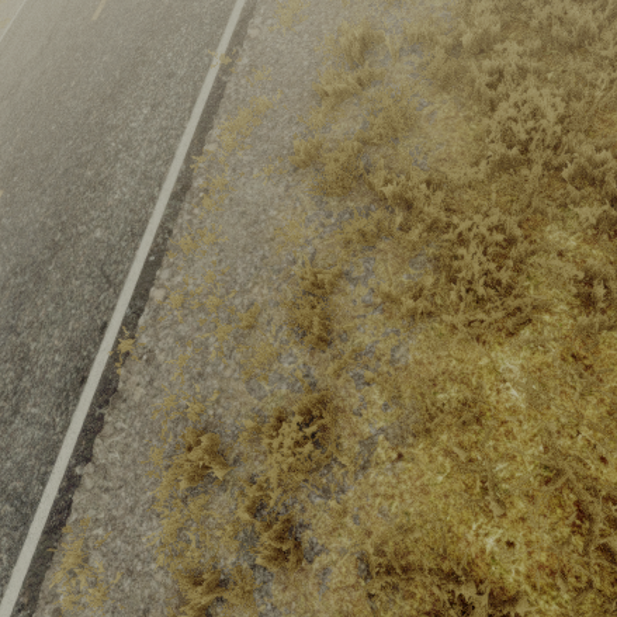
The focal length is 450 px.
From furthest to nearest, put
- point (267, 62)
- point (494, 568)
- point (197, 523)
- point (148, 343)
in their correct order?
point (267, 62) → point (148, 343) → point (197, 523) → point (494, 568)

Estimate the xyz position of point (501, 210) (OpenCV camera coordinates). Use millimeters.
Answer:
(2079, -1070, 4657)

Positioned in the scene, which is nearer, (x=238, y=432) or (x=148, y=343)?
(x=238, y=432)

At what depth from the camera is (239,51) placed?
711 cm

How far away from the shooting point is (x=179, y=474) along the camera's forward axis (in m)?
4.92

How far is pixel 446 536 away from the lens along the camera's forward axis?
390 cm

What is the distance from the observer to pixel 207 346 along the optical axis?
538 centimetres

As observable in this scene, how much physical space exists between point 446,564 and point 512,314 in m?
2.26

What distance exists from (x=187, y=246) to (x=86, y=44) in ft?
19.5

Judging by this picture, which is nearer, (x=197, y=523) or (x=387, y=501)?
(x=387, y=501)

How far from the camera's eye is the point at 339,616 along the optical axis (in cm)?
393

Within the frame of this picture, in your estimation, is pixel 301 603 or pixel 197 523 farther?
pixel 197 523

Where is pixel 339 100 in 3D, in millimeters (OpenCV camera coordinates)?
(425, -2830, 5867)

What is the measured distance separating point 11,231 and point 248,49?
15.6 feet

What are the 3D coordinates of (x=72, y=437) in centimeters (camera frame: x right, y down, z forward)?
(-272, 147, 552)

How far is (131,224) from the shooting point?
253 inches

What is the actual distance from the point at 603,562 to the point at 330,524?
2.01 meters

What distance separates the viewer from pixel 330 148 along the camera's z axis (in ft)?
18.6

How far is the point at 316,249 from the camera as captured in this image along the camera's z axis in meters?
5.22

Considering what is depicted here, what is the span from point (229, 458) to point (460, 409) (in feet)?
7.74

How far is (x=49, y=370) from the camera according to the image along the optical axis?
6.00 m

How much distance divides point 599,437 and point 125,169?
688 centimetres

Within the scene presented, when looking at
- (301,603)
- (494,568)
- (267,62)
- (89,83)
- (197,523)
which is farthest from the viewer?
(89,83)
